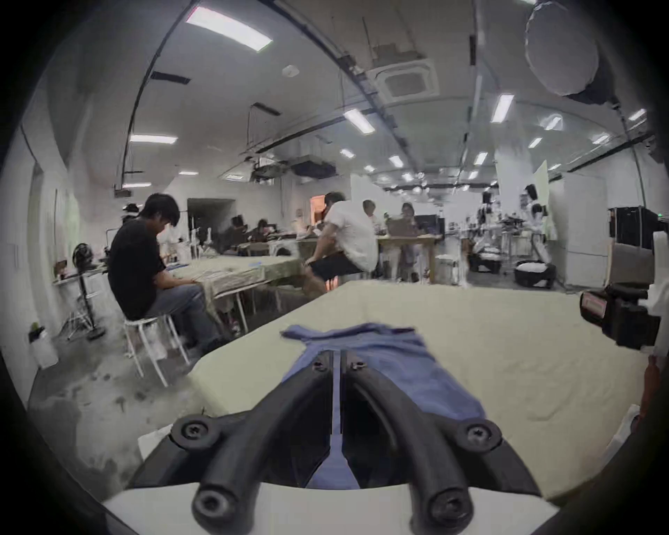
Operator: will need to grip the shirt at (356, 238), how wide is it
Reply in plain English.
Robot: The width of the shirt at (356, 238) is 35.3 cm.
